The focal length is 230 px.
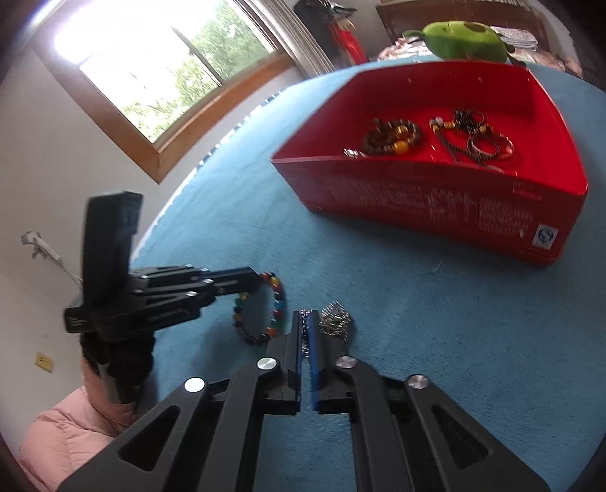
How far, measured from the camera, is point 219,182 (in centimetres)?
42.9

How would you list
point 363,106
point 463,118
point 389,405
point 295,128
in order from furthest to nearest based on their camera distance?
point 295,128, point 363,106, point 463,118, point 389,405

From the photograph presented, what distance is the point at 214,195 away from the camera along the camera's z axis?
406 millimetres

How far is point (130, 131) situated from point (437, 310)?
57.56 inches

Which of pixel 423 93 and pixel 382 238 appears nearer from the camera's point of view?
pixel 382 238

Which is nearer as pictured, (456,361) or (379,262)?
(456,361)

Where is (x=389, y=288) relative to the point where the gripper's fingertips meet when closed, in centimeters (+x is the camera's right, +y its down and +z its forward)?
(5.8, -1.6, 2.1)

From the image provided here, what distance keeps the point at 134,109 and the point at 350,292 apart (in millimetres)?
1536

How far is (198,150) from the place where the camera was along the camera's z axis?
1.20 metres

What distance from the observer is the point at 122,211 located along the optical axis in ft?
0.43

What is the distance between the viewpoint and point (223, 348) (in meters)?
0.20

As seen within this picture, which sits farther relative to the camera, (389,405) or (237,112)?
(237,112)

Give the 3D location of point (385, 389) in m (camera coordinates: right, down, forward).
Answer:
(0.027, 0.043, 0.065)

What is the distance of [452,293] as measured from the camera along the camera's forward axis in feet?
0.41

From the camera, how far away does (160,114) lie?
3.337 ft

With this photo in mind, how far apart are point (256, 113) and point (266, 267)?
662mm

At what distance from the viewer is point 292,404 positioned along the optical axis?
0.221 feet

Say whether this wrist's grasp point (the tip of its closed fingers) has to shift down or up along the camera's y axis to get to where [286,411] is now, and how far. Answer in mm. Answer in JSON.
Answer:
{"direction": "down", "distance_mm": 17}

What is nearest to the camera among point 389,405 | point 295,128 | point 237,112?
point 389,405

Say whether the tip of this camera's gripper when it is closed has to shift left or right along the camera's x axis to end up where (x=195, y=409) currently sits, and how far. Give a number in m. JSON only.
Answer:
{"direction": "left", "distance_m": 0.033}

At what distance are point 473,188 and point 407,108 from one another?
0.24 metres

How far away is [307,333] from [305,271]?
0.298ft

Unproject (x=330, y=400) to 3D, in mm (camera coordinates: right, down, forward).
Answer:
(9, 47, 67)

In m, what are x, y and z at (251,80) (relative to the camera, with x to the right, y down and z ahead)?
(-0.367, -1.269, 1.270)

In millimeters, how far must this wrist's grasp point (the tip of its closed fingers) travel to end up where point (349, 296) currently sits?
48

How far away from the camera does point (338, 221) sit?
0.21m

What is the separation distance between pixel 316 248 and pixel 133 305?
0.15 metres
